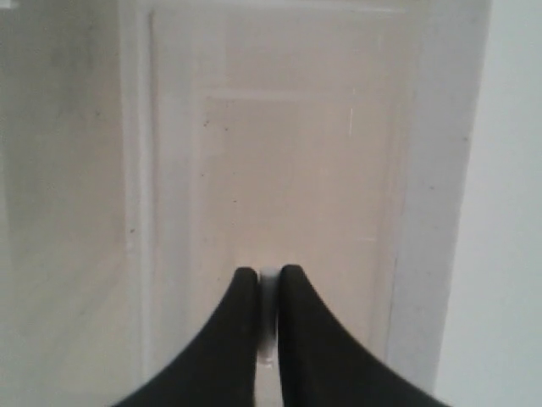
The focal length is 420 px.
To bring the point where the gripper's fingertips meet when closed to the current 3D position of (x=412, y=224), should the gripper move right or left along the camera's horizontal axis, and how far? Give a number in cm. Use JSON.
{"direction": "right", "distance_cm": 4.3}

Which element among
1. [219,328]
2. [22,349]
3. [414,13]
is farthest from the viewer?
[22,349]

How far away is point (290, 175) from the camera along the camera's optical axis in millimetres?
124

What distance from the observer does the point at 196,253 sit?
0.427ft

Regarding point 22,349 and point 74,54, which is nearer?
point 74,54

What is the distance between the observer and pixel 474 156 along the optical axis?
0.120 m

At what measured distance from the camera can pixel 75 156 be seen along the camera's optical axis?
12.1cm

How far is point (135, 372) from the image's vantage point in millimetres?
138

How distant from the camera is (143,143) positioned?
0.122 m

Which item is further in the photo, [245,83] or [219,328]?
[245,83]

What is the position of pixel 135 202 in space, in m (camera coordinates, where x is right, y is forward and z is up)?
(-0.040, 0.125, -0.005)

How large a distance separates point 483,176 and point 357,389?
0.082m

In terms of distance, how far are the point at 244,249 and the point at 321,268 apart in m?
0.025

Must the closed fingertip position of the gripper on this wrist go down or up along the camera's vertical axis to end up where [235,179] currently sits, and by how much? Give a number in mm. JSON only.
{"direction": "up", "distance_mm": 34}

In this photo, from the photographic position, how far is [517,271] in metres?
0.128

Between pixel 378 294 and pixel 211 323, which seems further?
pixel 378 294

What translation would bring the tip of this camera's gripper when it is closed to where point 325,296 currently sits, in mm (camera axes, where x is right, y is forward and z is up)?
(18, 12, -3)

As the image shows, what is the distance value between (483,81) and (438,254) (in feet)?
0.165

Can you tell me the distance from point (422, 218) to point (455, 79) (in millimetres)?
40

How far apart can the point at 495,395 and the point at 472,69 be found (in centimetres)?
10.5

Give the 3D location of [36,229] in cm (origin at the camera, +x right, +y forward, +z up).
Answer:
(-6.9, 12.5, -1.3)

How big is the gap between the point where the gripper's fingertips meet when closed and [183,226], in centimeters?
3.3

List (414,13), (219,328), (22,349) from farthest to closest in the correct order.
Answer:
(22,349) → (414,13) → (219,328)

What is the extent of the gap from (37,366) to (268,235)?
8.7 centimetres

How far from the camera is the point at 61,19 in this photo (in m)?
0.112

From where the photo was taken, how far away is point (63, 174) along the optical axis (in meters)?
0.121

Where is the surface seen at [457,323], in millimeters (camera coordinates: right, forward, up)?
(59, 131, -43)
